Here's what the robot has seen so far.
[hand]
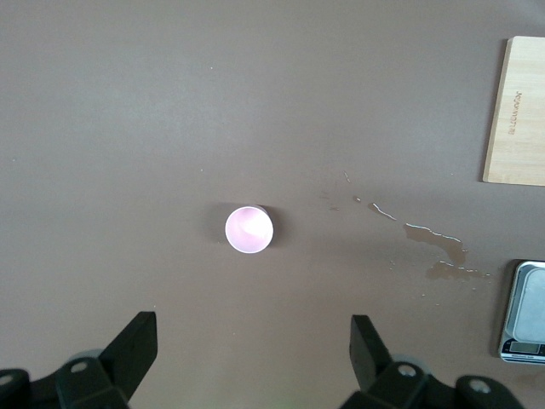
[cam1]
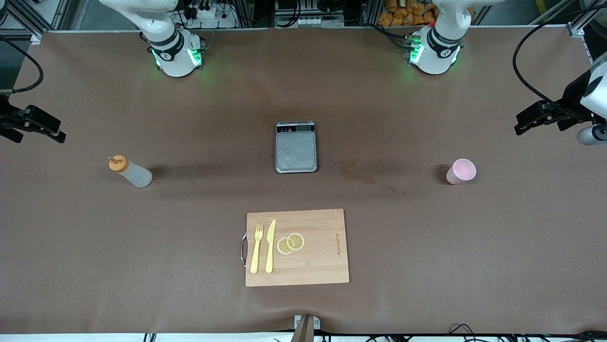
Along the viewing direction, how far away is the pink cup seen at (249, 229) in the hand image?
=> ~0.591 m
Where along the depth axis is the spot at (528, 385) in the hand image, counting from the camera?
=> ~0.660 m
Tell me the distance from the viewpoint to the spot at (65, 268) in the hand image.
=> ~0.638 m
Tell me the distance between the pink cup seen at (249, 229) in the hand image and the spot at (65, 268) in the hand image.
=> ~0.372 m
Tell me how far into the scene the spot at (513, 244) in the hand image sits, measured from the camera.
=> ~0.609 m
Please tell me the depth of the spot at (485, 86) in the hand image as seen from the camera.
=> ~0.561 m
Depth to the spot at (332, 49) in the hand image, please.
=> ~0.556 m
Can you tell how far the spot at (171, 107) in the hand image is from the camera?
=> ~0.578 m
